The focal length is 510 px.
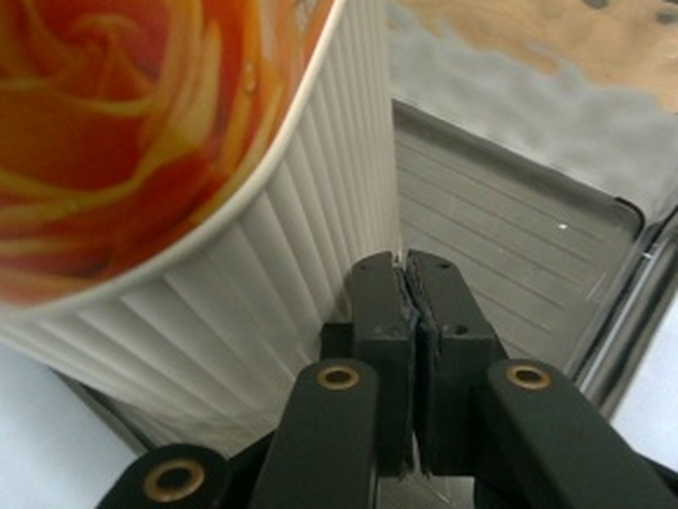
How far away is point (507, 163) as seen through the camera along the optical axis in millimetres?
194

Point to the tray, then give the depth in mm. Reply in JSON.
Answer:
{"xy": [529, 205], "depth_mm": 184}

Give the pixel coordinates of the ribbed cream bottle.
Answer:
(212, 301)

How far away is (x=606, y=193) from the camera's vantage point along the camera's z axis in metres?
0.180

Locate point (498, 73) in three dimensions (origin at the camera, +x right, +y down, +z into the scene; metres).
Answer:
(0.055, -0.062, 0.175)

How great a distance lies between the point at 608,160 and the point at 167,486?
169 mm

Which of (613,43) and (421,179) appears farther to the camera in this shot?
(421,179)

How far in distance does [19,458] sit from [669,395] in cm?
20.2

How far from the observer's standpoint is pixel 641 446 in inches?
5.54

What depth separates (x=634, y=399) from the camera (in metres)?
0.147

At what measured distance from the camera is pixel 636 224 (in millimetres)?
174

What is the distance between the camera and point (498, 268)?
6.84 inches

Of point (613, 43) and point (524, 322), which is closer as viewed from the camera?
point (613, 43)

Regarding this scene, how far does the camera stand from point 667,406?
0.476ft

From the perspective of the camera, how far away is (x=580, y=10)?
5.55 inches

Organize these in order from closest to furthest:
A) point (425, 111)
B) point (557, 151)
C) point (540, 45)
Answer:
1. point (540, 45)
2. point (557, 151)
3. point (425, 111)

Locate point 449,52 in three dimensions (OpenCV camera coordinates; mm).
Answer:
(40, -72, 182)

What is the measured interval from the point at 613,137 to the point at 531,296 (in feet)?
0.191

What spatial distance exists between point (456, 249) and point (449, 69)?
67 millimetres
